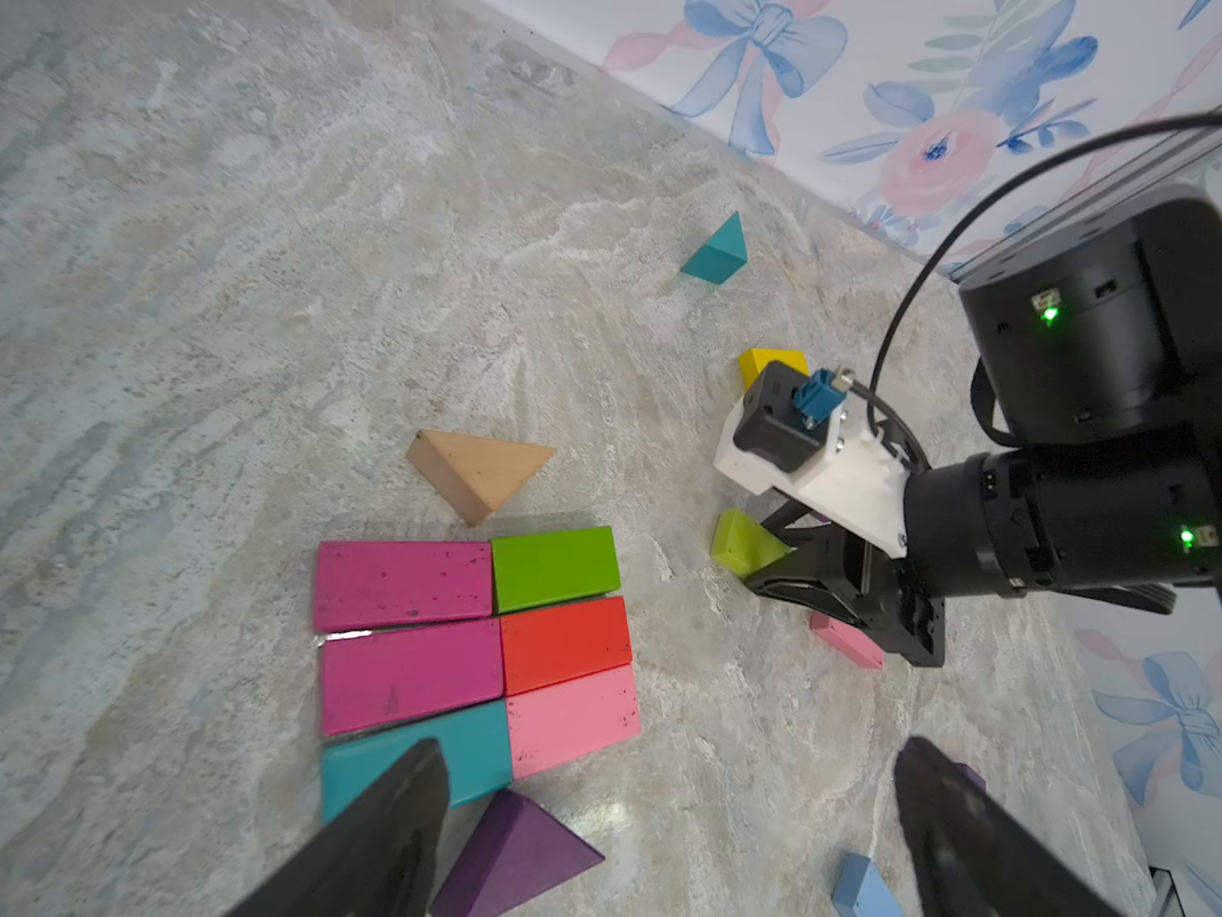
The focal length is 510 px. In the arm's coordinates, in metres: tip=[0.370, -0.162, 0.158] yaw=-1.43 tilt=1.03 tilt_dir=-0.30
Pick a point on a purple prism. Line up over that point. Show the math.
Purple prism: at (513, 857)
Going straight down, the gripper lands at: (472, 733)
Offset right in the image ≈ 0.016 m
Offset up in the image ≈ -0.037 m
Image right, in the arm's axes = (cos(yaw), sin(yaw)) = (cos(-1.43), sin(-1.43)) = (0.140, -0.990)
Image up, in the arm's axes = (-sin(yaw), cos(yaw)) = (0.990, 0.140)
Move = offset right · image right + offset up · image up = 0.016 · (0.140, -0.990) + (-0.037) · (0.990, 0.140) = (-0.034, -0.021) m
Goal = tip + move = (0.370, -0.162) + (-0.034, -0.021) = (0.336, -0.183) m
Distance to move = √((-0.034)² + (-0.021)²) = 0.040 m
Lined up to begin with (within 0.02 m)? 0.040 ≥ 0.02, so no
